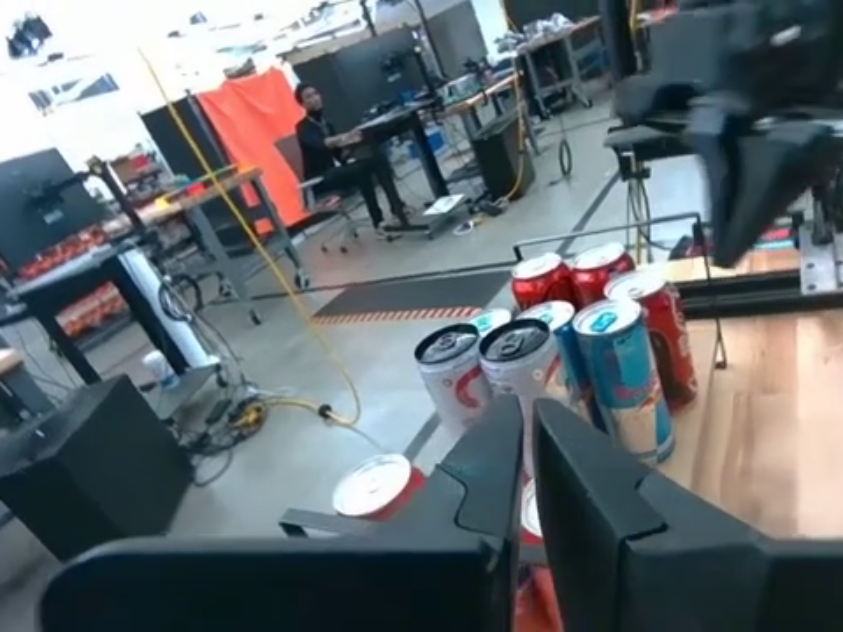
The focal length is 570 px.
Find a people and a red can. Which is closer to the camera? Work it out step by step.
People: pixel (346, 169), depth: about 453.4 cm
Red can: pixel (541, 272), depth: about 58.5 cm
Depths: 58.5 < 453.4
Closer to the camera: red can
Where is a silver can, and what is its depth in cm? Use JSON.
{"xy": [446, 357], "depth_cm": 43.1}
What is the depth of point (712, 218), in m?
0.324
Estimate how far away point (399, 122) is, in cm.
426.4
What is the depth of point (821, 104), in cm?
27.8
